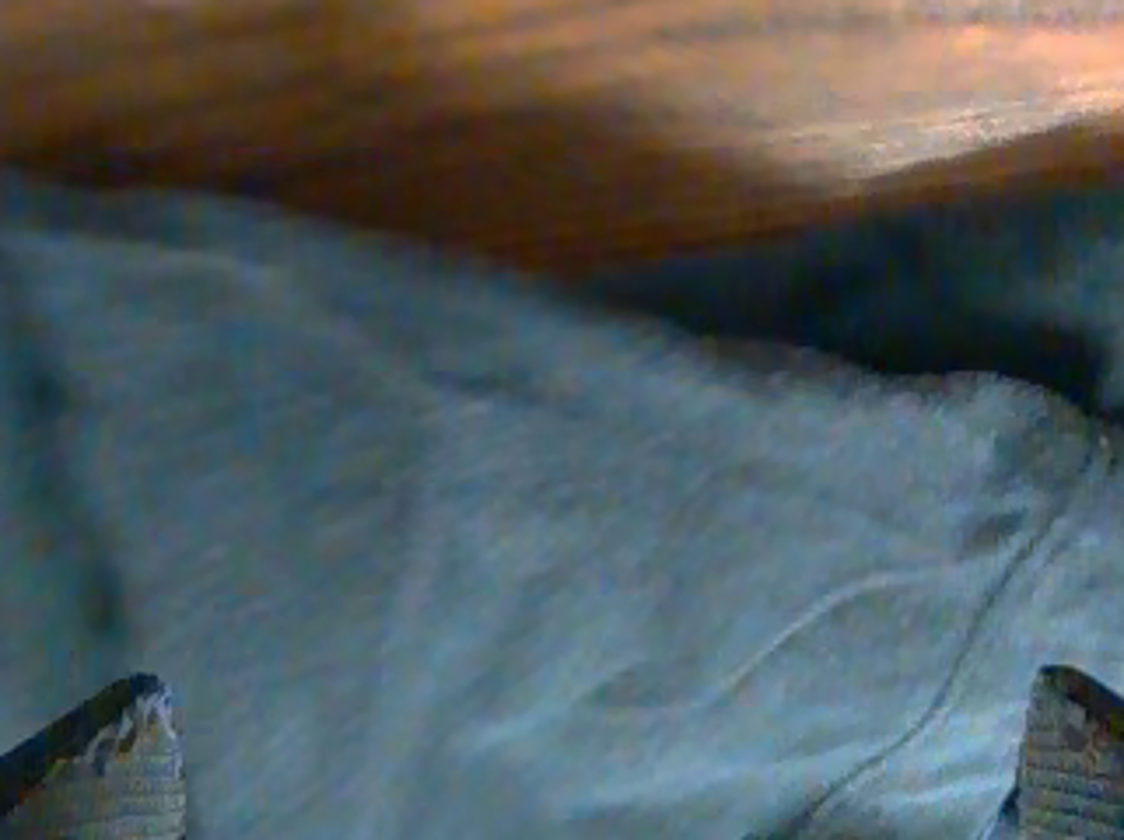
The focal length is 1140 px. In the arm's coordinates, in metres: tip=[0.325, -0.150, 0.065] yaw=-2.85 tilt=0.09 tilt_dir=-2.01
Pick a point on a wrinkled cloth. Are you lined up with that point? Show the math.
Wrinkled cloth: pixel (593, 593)
Going straight down, the gripper lands at: (575, 395)
Gap right in the image ~ 0.003 m
Gap up in the image ~ -0.033 m
Image right, in the arm's axes = (cos(yaw), sin(yaw)) = (cos(-2.85), sin(-2.85)) = (-0.958, -0.287)
Image up, in the arm's axes = (-sin(yaw), cos(yaw)) = (0.287, -0.958)
Move = gap right * image right + gap up * image up = 0.003 * (-0.958, -0.287) + (-0.033) * (0.287, -0.958) = (-0.012, 0.031) m
New position = tip + move = (0.325, -0.150) + (-0.012, 0.031) = (0.313, -0.119) m
Distance to move = sqrt((-0.012)**2 + 0.031**2) = 0.033 m
Lined up (within 0.02 m)? 0.033 >= 0.02, so no
